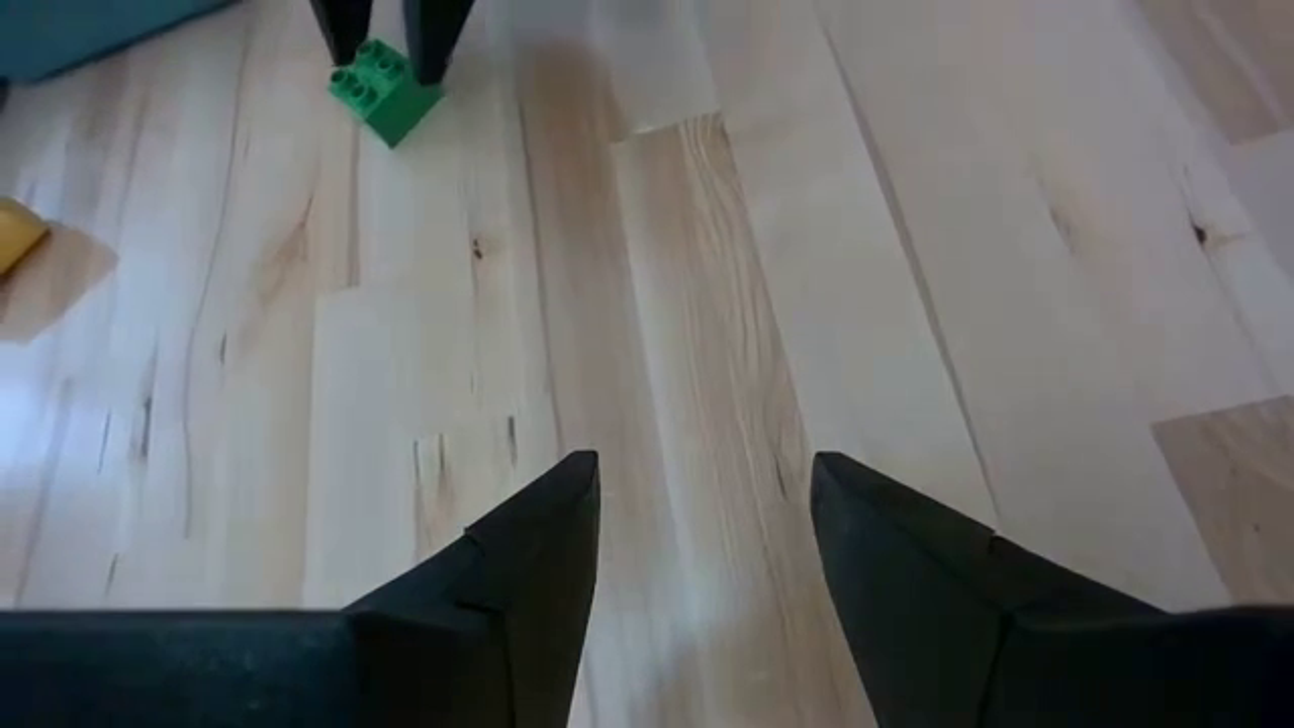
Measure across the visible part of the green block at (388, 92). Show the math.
True size ≈ 3.6 cm
Edge pixels: (355, 61), (418, 120)
Apparent size = √((418 − 355)² + (120 − 61)²) = 86 px
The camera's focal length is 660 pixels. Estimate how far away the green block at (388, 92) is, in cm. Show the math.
Distance = focal length × true size ÷ apparent size = 660 × 3.6 ÷ 86 = 27.6 cm
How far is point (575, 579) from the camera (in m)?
0.085
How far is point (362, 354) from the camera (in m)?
0.249
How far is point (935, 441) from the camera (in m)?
0.185
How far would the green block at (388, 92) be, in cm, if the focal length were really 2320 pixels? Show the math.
Distance = focal length × true size ÷ apparent size = 2320 × 3.6 ÷ 86 = 97.1 cm
